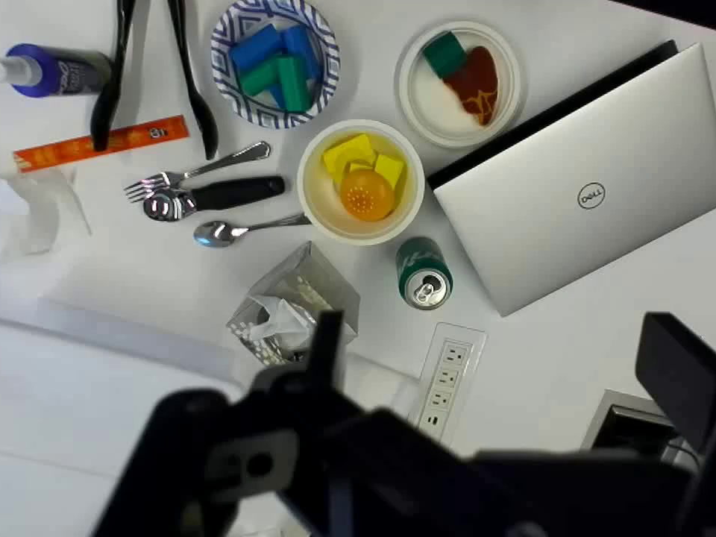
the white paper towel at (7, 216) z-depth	726 mm
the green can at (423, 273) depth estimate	629 mm
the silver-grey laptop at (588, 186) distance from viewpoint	668 mm
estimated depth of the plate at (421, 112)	684 mm
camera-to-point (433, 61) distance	634 mm
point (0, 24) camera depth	669 mm
